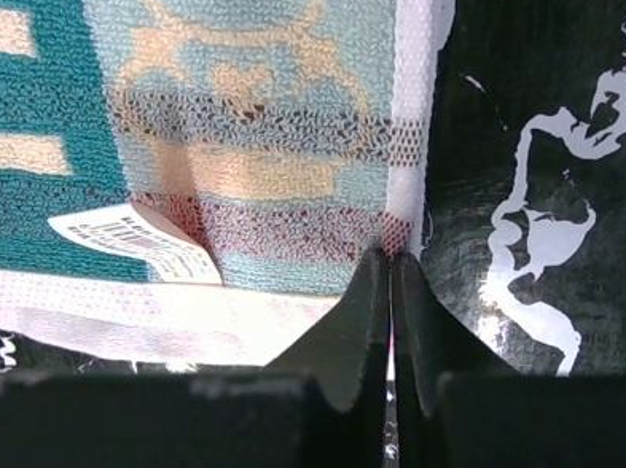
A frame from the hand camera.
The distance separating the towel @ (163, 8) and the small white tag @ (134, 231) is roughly 6 cm.
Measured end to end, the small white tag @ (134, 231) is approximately 3 cm.
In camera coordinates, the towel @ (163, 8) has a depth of 12 cm.
